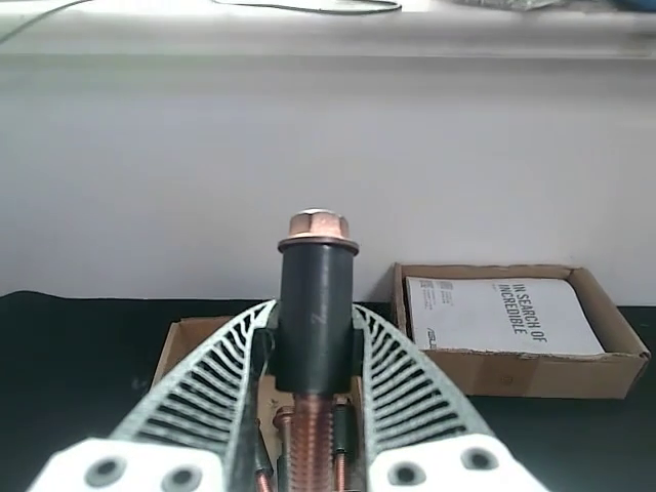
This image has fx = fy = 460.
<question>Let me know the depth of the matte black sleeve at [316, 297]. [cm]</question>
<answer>11.9 centimeters from the camera.</answer>
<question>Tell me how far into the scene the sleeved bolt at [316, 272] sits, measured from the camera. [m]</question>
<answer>I'd say 0.120 meters.</answer>
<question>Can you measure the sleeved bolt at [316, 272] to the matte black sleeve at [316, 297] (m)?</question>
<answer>Roughly 0.007 meters in a straight line.</answer>
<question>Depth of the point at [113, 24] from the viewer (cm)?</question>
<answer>About 31.0 centimeters.</answer>
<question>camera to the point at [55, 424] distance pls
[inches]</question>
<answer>About 14.0 inches from the camera.</answer>
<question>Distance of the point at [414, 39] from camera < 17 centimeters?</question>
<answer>no</answer>
